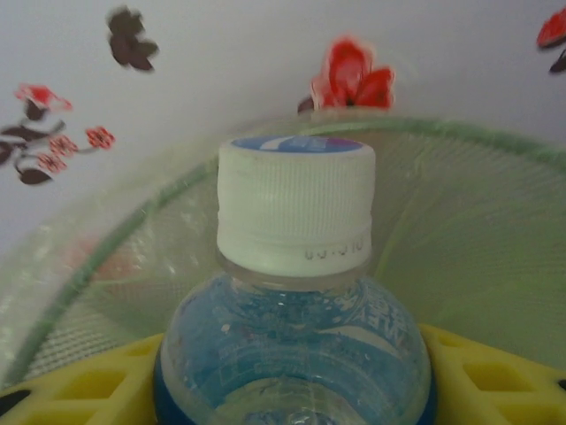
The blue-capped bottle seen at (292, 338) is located 27 mm from the end effector's fingertips.
